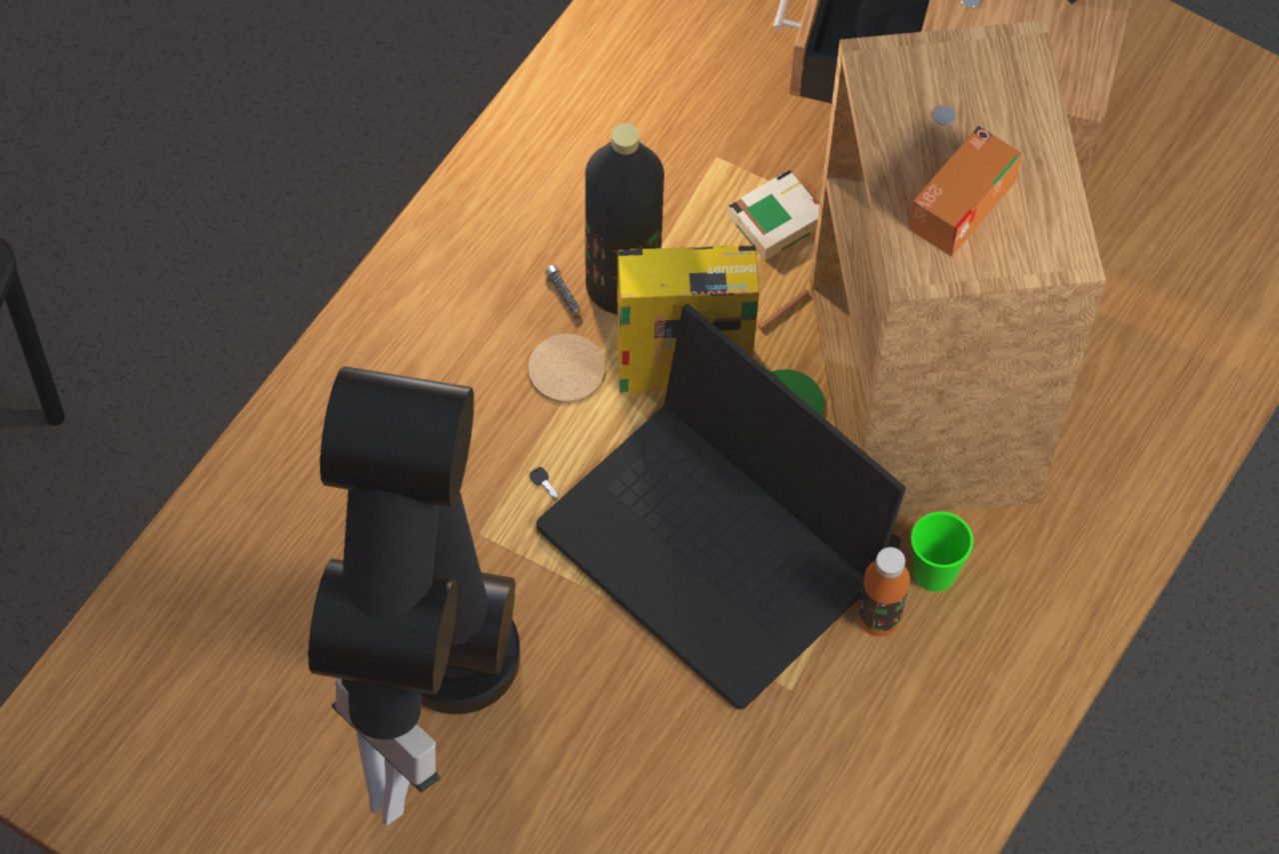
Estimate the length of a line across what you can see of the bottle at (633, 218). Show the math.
Physical span: about 8.5 cm
Opposite edges: (586, 218), (661, 218)
Span in the image = 661 - 586 = 75 px
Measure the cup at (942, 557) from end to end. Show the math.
Physical span: about 8.7 cm
Opposite edges: (942, 512), (942, 590)
Span in the image = 590 - 512 = 78 px
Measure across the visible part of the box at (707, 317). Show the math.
Physical span: about 15.3 cm
Opposite edges: (618, 321), (756, 315)
Span in the image = sqrt((756 - 618)^2 + (321 - 315)^2) = 138 px
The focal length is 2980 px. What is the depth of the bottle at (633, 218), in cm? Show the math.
Depth = focal length * physical span / span in the image = 2980 * 8.5 / 75 = 337.7 cm
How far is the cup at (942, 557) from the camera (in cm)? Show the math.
Depth = focal length * physical span / span in the image = 2980 * 8.7 / 78 = 332.4 cm
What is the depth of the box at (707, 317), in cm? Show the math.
Depth = focal length * physical span / span in the image = 2980 * 15.3 / 138 = 330.4 cm
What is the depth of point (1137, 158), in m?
3.587
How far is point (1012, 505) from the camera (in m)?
3.363
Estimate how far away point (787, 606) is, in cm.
328.8
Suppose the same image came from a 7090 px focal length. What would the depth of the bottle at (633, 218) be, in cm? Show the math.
Depth = focal length * physical span / span in the image = 7090 * 8.5 / 75 = 803.5 cm
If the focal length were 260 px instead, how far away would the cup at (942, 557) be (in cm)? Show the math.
Depth = focal length * physical span / span in the image = 260 * 8.7 / 78 = 29.0 cm
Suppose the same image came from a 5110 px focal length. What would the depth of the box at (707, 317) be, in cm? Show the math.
Depth = focal length * physical span / span in the image = 5110 * 15.3 / 138 = 566.5 cm
